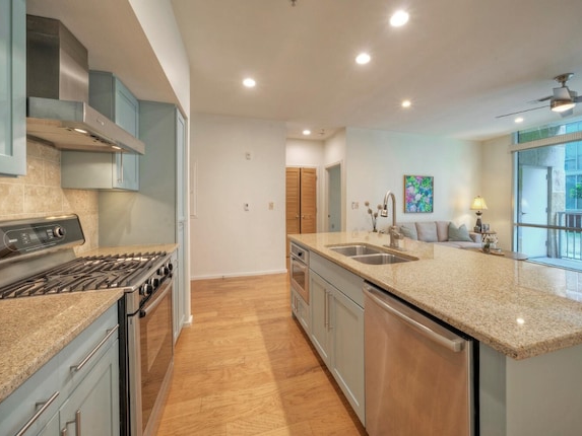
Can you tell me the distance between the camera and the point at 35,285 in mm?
1150

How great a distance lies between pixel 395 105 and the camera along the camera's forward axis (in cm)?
382

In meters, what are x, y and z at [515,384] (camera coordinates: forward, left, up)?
(0.64, -0.59, -0.44)

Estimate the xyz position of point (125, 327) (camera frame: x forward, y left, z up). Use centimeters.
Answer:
(113, 70, -47)

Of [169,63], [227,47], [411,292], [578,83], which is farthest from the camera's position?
[578,83]

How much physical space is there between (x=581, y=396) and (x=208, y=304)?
3127mm

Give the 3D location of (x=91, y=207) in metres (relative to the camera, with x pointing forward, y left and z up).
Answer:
(2.08, 1.54, 0.08)

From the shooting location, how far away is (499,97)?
3.45 meters

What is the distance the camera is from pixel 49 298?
102cm

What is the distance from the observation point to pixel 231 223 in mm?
4399

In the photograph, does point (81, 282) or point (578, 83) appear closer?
point (81, 282)

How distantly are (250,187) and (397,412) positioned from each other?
3.85m

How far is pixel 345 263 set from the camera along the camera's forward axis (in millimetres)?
1465

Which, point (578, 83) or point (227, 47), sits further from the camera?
point (578, 83)

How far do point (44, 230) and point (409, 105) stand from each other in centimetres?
431

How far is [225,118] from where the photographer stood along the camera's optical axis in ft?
14.2

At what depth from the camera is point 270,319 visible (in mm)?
2734

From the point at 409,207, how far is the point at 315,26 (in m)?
4.19

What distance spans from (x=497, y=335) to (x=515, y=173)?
6173mm

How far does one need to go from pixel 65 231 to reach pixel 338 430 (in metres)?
1.93

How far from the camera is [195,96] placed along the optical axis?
3.57 meters

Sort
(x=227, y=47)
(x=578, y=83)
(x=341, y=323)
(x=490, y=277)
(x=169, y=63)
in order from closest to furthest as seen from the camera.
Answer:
(x=490, y=277) → (x=341, y=323) → (x=169, y=63) → (x=227, y=47) → (x=578, y=83)

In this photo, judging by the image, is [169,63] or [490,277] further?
[169,63]
